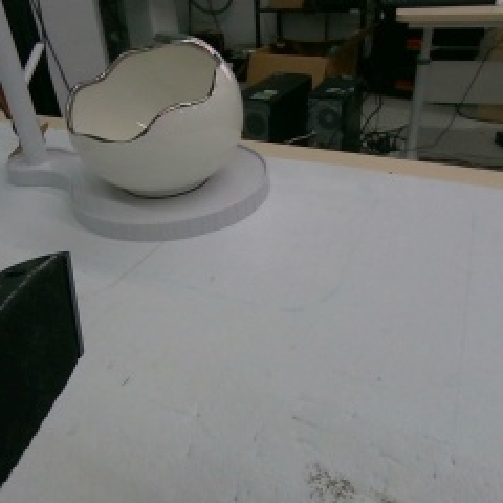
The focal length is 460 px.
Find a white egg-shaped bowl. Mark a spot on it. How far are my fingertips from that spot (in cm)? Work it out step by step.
Where the fingertips would meet: at (280, 277), depth ≈ 11.2 cm
White egg-shaped bowl: at (175, 122), depth ≈ 30.0 cm
Ahead = object depth - fingertip depth = 30.0 - 11.2 = 18.8 cm
Right of the fingertips ≈ -5.5 cm
Down from the fingertips ≈ -9.1 cm
Distance = sqrt(ahead^2 + right^2 + down^2) = sqrt(18.8^2 + (-5.5)^2 + (-9.1)^2) = 21.6 cm
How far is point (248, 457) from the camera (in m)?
0.19
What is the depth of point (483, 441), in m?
0.19
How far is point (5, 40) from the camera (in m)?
0.37
